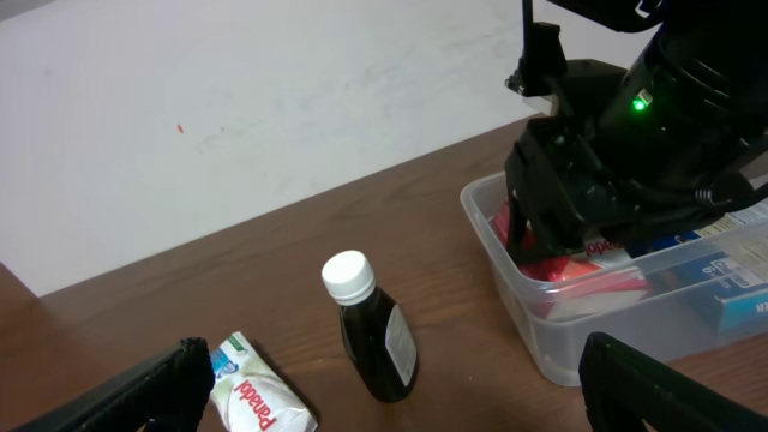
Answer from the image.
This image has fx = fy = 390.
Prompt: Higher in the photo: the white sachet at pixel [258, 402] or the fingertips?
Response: the fingertips

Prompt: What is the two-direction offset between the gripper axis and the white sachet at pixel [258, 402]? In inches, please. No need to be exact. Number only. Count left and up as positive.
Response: (4, -7)

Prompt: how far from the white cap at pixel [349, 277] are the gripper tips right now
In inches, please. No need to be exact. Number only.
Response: 6

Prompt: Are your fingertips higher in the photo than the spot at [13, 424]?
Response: yes

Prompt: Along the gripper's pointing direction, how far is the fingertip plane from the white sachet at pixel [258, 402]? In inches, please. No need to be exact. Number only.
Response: 5

